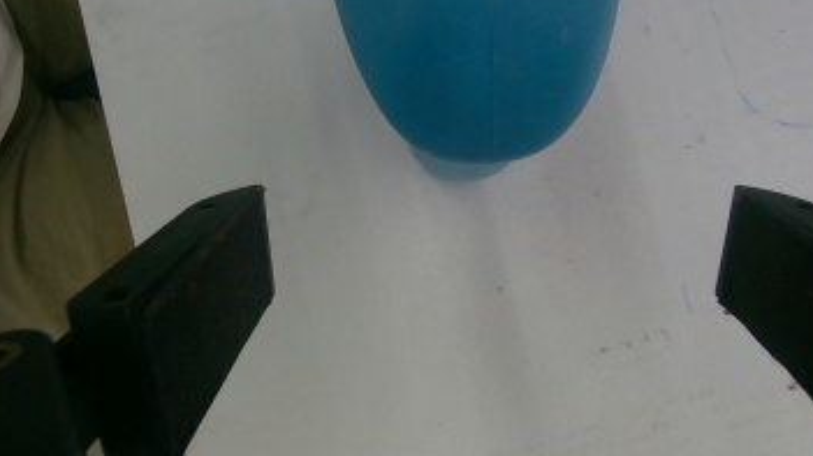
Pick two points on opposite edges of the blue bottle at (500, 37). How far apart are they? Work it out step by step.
Real span ~ 4.6 cm
Edge pixels: (346, 37), (610, 37)
Span in pixels = 610 - 346 = 264 px
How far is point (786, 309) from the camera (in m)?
0.079
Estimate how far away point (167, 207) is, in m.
0.241
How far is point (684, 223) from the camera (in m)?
0.242
